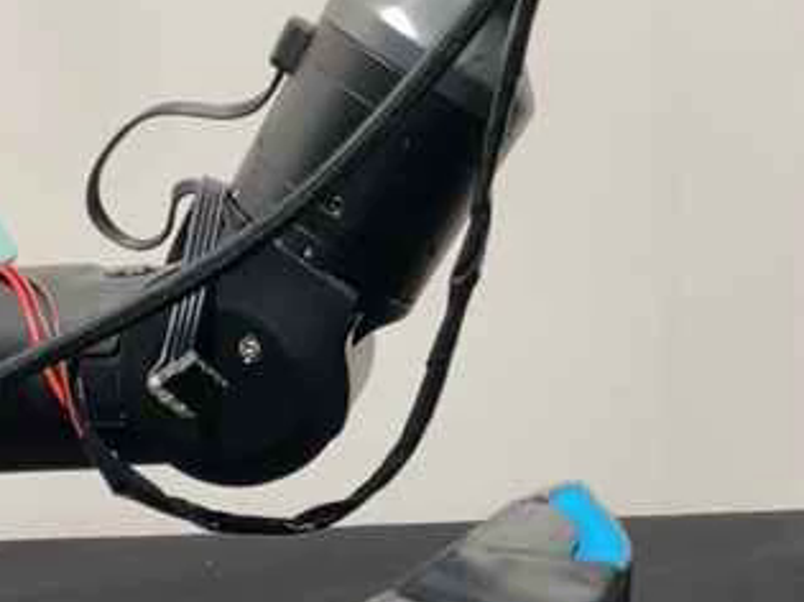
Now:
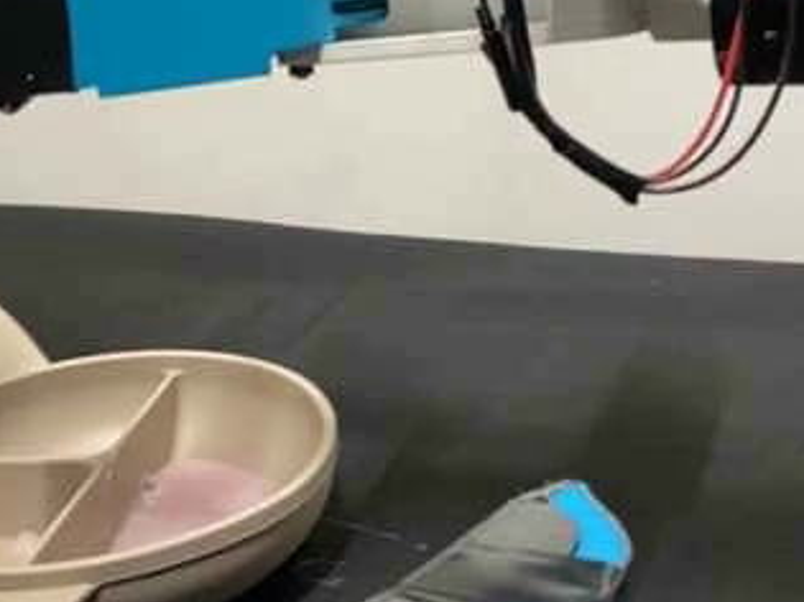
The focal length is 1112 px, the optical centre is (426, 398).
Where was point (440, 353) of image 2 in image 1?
out of view
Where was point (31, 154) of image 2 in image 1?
out of view
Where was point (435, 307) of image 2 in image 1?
out of view
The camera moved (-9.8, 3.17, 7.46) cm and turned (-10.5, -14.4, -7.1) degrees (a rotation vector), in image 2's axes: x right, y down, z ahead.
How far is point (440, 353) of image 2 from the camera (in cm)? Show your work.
Match in image 1: out of view, so can't triangulate
Depth ≈ 57.7 cm
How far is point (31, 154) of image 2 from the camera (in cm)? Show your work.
Match in image 1: out of view, so can't triangulate
Depth ≈ 85.9 cm
